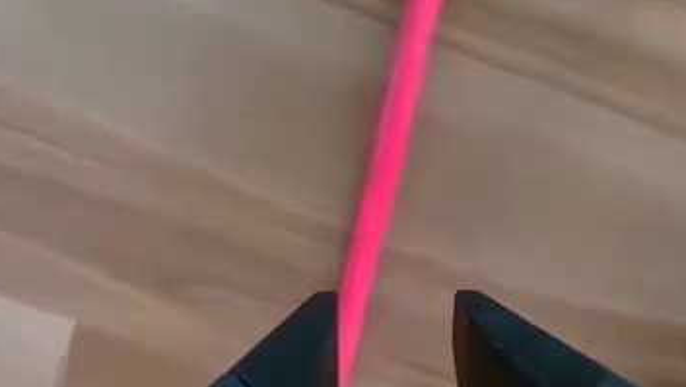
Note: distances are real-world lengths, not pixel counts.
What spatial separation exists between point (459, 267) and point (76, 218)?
0.099m

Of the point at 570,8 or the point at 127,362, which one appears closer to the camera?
the point at 570,8

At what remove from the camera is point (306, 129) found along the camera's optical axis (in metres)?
0.155

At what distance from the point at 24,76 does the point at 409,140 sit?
3.75 inches

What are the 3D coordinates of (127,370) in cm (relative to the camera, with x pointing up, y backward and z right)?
(-4.8, -17.0, -5.9)

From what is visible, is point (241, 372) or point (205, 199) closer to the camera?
point (241, 372)

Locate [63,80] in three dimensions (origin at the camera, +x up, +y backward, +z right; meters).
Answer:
(0.027, -0.153, -0.068)

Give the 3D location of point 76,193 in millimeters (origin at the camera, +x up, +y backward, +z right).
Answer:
(0, -160, -68)

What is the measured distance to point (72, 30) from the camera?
0.151 meters

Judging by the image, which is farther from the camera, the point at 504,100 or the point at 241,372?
the point at 504,100

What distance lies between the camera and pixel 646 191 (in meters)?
0.157

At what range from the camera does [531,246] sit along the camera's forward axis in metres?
0.161

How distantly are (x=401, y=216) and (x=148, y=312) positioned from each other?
0.072 metres

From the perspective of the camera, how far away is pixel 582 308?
16.4cm

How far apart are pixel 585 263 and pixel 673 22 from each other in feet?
0.202

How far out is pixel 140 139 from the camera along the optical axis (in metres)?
0.156

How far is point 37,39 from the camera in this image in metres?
0.151

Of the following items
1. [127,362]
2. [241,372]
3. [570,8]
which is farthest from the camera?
[127,362]

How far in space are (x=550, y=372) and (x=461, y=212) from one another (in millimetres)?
86

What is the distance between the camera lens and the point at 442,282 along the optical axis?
6.42 inches

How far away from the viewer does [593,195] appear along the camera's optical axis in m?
0.157

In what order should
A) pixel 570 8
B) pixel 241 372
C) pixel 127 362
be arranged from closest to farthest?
pixel 241 372
pixel 570 8
pixel 127 362

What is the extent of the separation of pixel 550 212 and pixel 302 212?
0.206 ft
